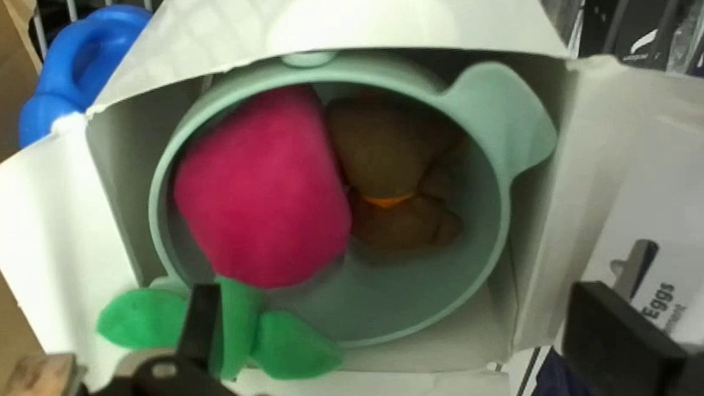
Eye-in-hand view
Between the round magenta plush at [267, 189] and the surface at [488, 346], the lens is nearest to the round magenta plush at [267, 189].
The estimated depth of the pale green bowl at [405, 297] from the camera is 0.237 metres.
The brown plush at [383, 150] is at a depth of 0.203 metres.
